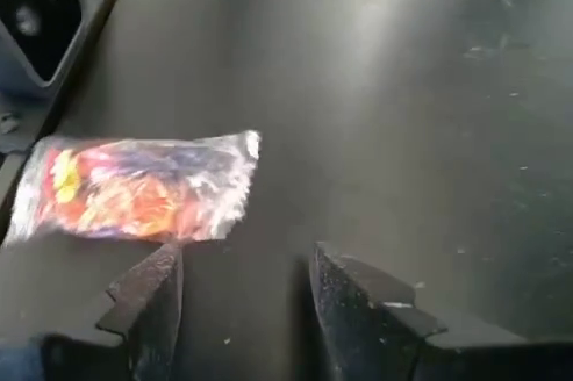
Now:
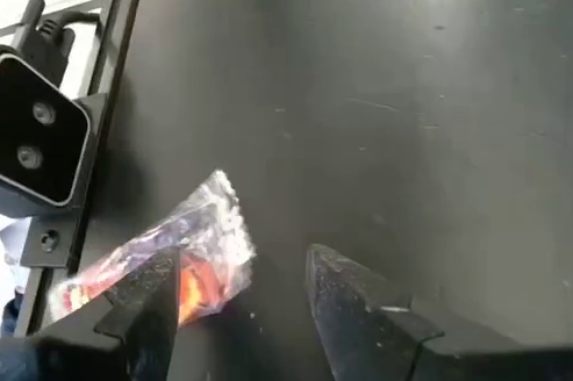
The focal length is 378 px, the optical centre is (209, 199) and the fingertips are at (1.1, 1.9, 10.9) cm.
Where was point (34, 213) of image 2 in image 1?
[2, 85]
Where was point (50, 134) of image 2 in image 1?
[50, 9]
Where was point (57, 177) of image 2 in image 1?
[47, 54]
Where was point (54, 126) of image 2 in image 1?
[55, 1]
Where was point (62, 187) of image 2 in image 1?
[48, 67]
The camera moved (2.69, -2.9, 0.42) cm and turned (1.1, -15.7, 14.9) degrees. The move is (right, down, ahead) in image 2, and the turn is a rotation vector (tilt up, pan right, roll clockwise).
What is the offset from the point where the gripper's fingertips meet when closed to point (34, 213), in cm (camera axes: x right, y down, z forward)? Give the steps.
In image 1: (2, 85)
Lens distortion: small
Corrected for the turn = (2, 85) rotated by (-1.1, 15.7, -14.9) degrees = (103, 143)
Disparity in y = 143 − 213 = -70 px
Pixels from centre = 143 − 199 = -56 px
Depth = (focal length × move down − pixels from centre × move ahead) ÷ disparity = (378 × (-2.9) − (-56) × 0.42) ÷ (-70) = (-1096.2 − (-23.52)) ÷ (-70) = -1072.68 ÷ (-70) = 15.3 cm
Right of the camera = (x − centre x) × depth ÷ focal length = (34 − 209) × 15.3 ÷ 378 = -7.1 cm
Down from the camera = (y − centre y) × depth ÷ focal length = (213 − 199) × 15.3 ÷ 378 = 0.6 cm
Offset = (right, down, depth) − fingertips = (-7.1, 0.6, 15.3) − (1.1, 1.9, 10.9) = (-8.2, -1.3, 4.4) cm
Between the fingers? no
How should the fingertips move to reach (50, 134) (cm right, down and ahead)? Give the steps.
In image 1: (50, 9)
Lens distortion: small
Corrected for the turn = (50, 9) rotated by (-1.1, 15.7, -14.9) degrees = (124, 64)
Disparity in x = 124 − 50 = 74 px
Pixels from centre = 124 − 209 = -85 px
Depth = (focal length × move right − pixels from centre × move ahead) ÷ disparity = (378 × 2.69 − (-85) × 0.42) ÷ 74 = (1016.82 − (-35.7)) ÷ 74 = 1052.52 ÷ 74 = 14.2 cm
Right of the camera = (x − centre x) × depth ÷ focal length = (50 − 209) × 14.2 ÷ 378 = -6.0 cm
Down from the camera = (y − centre y) × depth ÷ focal length = (134 − 199) × 14.2 ÷ 378 = -2.4 cm
Offset = (right, down, depth) − fingertips = (-6.0, -2.4, 14.2) − (1.1, 1.9, 10.9) = (-7.1, -4.3, 3.3) cm
Between the fingers? no
